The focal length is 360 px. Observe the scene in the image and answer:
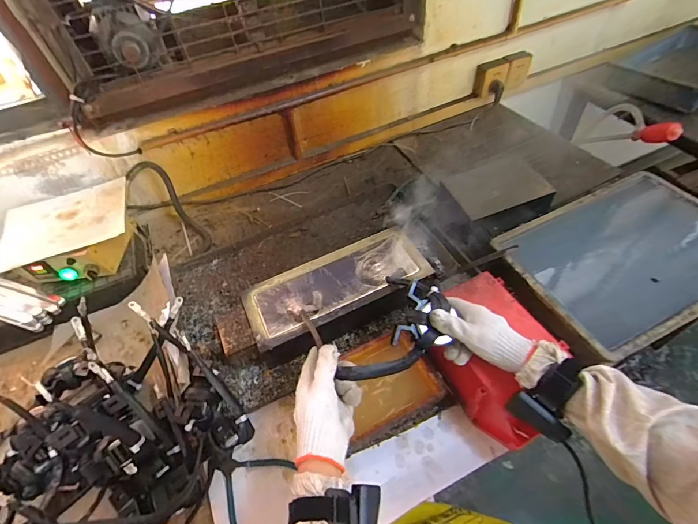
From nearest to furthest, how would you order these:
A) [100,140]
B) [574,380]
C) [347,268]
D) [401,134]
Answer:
1. [574,380]
2. [347,268]
3. [100,140]
4. [401,134]

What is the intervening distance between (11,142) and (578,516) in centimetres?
190.1

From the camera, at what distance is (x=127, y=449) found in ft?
1.625

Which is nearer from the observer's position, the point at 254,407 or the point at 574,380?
the point at 574,380

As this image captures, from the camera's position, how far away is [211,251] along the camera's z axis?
2.890 feet

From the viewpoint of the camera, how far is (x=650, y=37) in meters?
1.418

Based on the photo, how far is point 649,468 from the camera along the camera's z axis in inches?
13.88

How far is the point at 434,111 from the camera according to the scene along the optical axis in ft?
3.941

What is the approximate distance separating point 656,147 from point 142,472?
1.766 meters

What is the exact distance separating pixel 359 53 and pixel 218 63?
36.4 cm

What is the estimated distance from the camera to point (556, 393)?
0.436 m

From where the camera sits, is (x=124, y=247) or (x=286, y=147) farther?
(x=286, y=147)

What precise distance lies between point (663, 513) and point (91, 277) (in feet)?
3.229

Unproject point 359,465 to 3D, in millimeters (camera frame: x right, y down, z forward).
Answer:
(16, 316, 562)

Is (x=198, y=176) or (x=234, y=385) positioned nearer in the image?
(x=234, y=385)

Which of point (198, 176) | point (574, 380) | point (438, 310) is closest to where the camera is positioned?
point (574, 380)

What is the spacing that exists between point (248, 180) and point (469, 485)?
1.277 meters

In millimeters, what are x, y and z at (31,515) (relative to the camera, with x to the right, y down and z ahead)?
(-412, 329, 469)

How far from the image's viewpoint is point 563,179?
103.6 cm

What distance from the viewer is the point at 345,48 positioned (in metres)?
0.926

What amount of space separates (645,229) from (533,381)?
2.425 feet

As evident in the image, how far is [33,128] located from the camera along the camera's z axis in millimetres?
833

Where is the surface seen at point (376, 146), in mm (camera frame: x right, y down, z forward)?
(86, -365, 1139)
